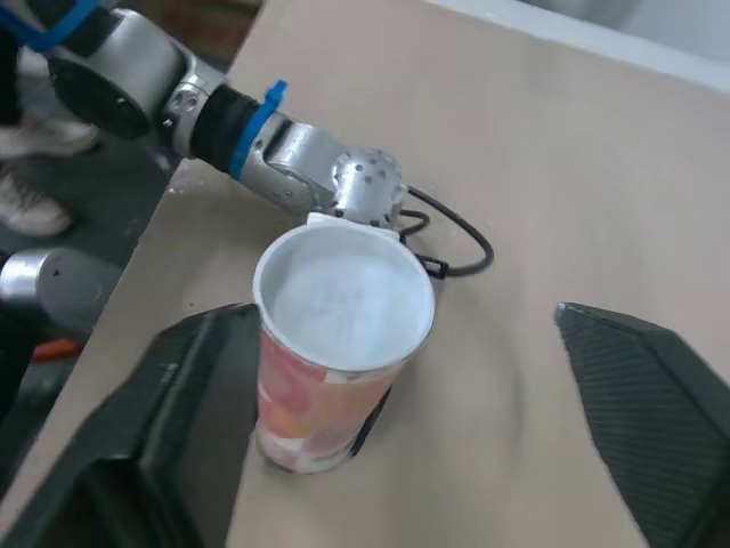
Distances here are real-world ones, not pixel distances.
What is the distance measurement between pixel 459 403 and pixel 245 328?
9.61 inches

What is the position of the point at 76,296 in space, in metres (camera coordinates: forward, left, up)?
(0.417, 0.270, -0.018)

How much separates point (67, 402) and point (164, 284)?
0.092 metres

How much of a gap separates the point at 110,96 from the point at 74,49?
3.0 centimetres

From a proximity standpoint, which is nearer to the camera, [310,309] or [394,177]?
[310,309]

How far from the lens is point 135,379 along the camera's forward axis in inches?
2.57

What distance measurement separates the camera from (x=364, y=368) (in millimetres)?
165

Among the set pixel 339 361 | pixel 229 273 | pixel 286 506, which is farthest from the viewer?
pixel 229 273

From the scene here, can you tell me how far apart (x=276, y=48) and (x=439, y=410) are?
42.6 cm

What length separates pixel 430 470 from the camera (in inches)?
10.76

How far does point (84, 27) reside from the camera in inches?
10.71

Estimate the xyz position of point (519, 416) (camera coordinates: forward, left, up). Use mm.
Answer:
(306, -107, -96)

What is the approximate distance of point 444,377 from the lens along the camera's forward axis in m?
0.312

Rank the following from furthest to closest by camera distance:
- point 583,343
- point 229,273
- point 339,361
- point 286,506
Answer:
point 229,273 > point 286,506 > point 339,361 > point 583,343

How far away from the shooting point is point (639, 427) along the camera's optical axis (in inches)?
2.89

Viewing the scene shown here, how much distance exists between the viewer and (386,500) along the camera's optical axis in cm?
25.9

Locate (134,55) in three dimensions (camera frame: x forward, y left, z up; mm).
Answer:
(285, 148, 143)

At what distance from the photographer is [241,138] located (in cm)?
30.8

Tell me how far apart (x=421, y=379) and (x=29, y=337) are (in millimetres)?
355

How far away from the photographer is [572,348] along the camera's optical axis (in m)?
0.096

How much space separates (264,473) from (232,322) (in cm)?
20.4

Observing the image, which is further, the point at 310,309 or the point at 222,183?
the point at 222,183

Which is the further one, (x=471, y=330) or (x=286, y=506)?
(x=471, y=330)
